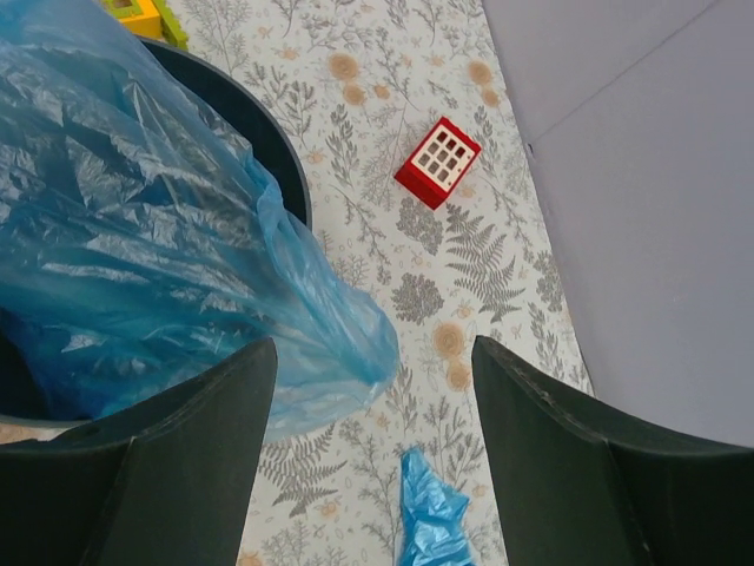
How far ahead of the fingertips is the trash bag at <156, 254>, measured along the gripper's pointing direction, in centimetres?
Approximately 3.2 cm.
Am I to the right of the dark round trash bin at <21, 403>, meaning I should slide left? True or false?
True
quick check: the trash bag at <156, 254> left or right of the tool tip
Left for the trash bag at <156, 254>.
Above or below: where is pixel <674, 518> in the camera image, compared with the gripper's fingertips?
In the camera image, pixel <674, 518> is below the gripper's fingertips.
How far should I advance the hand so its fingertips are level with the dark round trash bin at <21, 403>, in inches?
That'd be 0.4 in.
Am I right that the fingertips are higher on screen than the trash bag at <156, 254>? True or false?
False.
